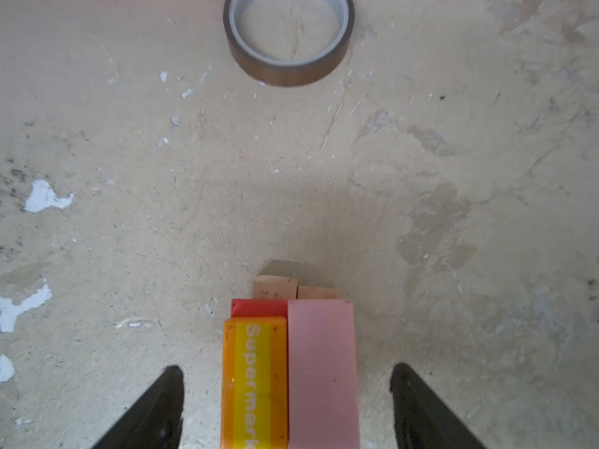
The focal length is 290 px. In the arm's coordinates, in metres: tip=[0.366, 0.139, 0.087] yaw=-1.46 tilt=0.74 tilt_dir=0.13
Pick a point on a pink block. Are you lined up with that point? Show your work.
Pink block: pixel (323, 381)
Spot straight below the gripper: (284, 364)
Gap right in the picture: about 0.016 m
Gap up in the picture: about -0.006 m
Picture right, in the arm's axes = (cos(yaw), sin(yaw)) = (cos(-1.46), sin(-1.46)) = (0.111, -0.994)
Picture up, in the arm's axes = (-sin(yaw), cos(yaw)) = (0.994, 0.111)
Move = gap right * picture right + gap up * picture up = 0.016 * (0.111, -0.994) + (-0.006) * (0.994, 0.111) = (-0.004, -0.017) m
Target = tip + move = (0.366, 0.139) + (-0.004, -0.017) = (0.362, 0.122) m
Length of the move = sqrt((-0.004)^2 + (-0.017)^2) = 0.017 m
Lined up (within 0.02 m)? 0.017 < 0.02, so yes
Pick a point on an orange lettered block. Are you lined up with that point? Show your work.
Orange lettered block: pixel (254, 398)
Spot straight below the gripper: (284, 364)
Gap right in the picture: about -0.012 m
Gap up in the picture: about -0.012 m
Picture right, in the arm's axes = (cos(yaw), sin(yaw)) = (cos(-1.46), sin(-1.46)) = (0.111, -0.994)
Picture up, in the arm's axes = (-sin(yaw), cos(yaw)) = (0.994, 0.111)
Move = gap right * picture right + gap up * picture up = -0.012 * (0.111, -0.994) + (-0.012) * (0.994, 0.111) = (-0.013, 0.011) m
Target = tip + move = (0.366, 0.139) + (-0.013, 0.011) = (0.353, 0.150) m
Length of the move = sqrt((-0.013)^2 + 0.011^2) = 0.017 m
Lined up (within 0.02 m)? 0.017 < 0.02, so yes
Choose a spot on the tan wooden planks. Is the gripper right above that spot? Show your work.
Tan wooden planks: pixel (276, 286)
Spot straight below the gripper: (284, 364)
Gap right in the picture: about -0.004 m
Gap up in the picture: about 0.033 m
Picture right, in the arm's axes = (cos(yaw), sin(yaw)) = (cos(-1.46), sin(-1.46)) = (0.111, -0.994)
Picture up, in the arm's axes = (-sin(yaw), cos(yaw)) = (0.994, 0.111)
Move = gap right * picture right + gap up * picture up = -0.004 * (0.111, -0.994) + 0.033 * (0.994, 0.111) = (0.032, 0.008) m
Target = tip + move = (0.366, 0.139) + (0.032, 0.008) = (0.398, 0.147) m
Length of the move = sqrt(0.032^2 + 0.008^2) = 0.033 m
Lined up (within 0.02 m)? 0.033 >= 0.02, so no
